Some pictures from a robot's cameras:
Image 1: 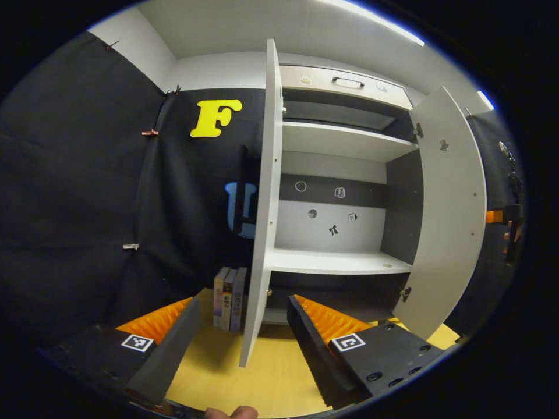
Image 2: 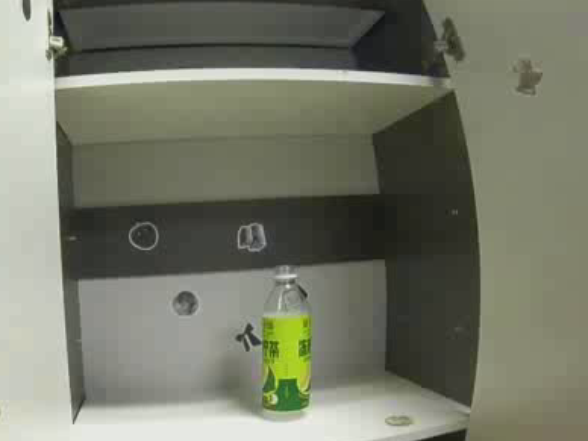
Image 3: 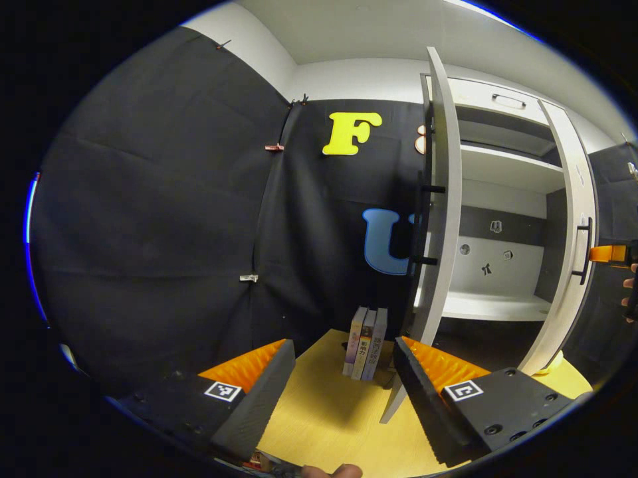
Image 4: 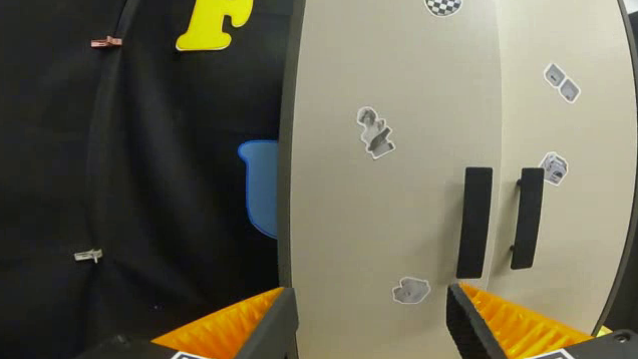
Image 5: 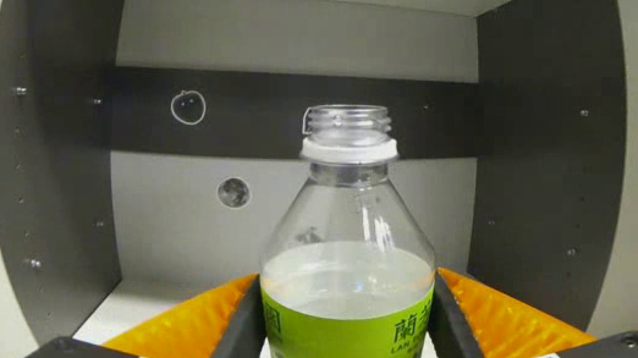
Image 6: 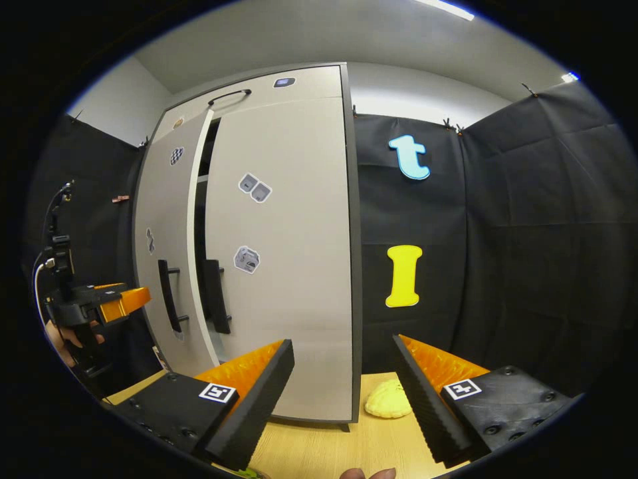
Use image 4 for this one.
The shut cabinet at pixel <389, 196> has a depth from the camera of 34.2 centimeters.
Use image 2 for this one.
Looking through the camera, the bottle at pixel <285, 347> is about 57.8 centimeters away.
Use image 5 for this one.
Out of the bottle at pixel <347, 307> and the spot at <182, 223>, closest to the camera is the bottle at pixel <347, 307>.
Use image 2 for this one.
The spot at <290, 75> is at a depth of 53.6 centimeters.
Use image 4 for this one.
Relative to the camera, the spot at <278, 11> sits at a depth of 84.3 centimeters.
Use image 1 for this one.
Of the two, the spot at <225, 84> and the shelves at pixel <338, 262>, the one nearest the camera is the shelves at pixel <338, 262>.
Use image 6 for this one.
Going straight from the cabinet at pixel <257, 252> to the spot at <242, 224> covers 6.0 centimeters.
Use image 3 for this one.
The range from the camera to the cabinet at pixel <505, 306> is 40.1 centimeters.
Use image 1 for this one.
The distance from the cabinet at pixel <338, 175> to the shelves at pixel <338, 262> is 39.9 centimeters.
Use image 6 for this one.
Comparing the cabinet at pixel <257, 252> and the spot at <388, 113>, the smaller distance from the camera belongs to the cabinet at pixel <257, 252>.
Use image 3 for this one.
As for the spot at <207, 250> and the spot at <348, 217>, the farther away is the spot at <348, 217>.
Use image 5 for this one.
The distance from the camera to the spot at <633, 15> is 21.6 centimeters.
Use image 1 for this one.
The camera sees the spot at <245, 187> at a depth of 93.1 centimeters.
